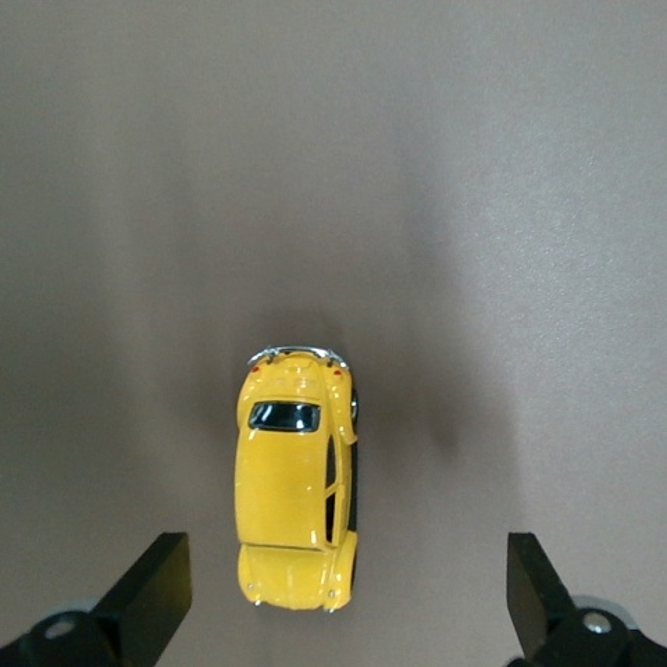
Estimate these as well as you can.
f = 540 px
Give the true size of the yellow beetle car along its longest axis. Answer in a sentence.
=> I'd guess 10.4cm.
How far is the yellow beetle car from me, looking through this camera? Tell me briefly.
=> Looks like 19.9cm.
